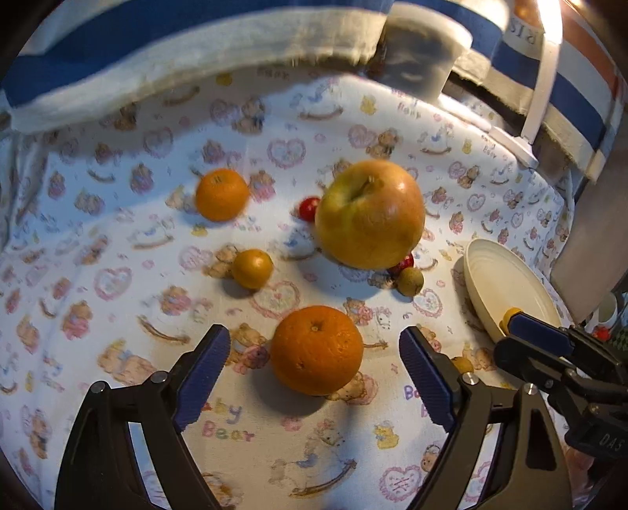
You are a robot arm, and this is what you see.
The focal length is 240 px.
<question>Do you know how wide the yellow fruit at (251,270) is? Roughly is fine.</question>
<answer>Roughly 27 mm.</answer>
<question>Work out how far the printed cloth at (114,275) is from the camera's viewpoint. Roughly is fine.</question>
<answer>Roughly 144 mm.</answer>
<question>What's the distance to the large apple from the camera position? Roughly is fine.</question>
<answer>Roughly 149 mm.</answer>
